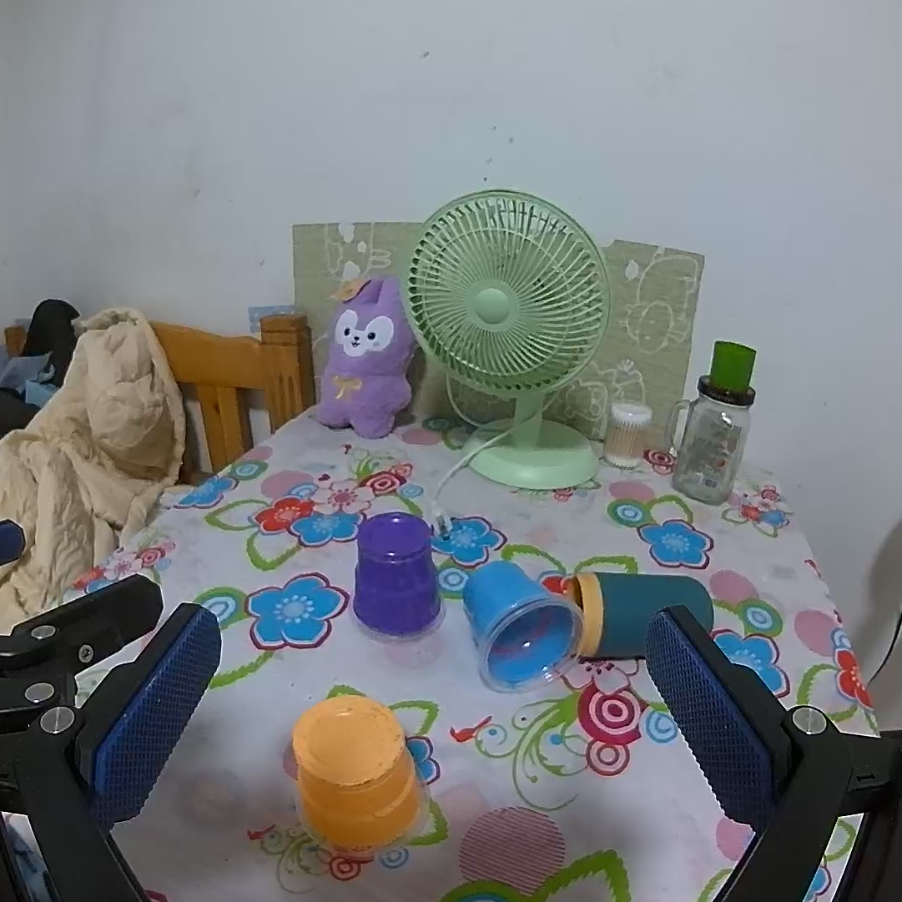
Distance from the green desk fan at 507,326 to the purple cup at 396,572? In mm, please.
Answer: Approximately 260 mm.
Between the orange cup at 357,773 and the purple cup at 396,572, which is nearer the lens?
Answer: The orange cup, it seems.
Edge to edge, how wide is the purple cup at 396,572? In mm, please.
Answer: roughly 59 mm
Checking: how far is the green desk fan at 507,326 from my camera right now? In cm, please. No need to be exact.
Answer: Looks like 48 cm.
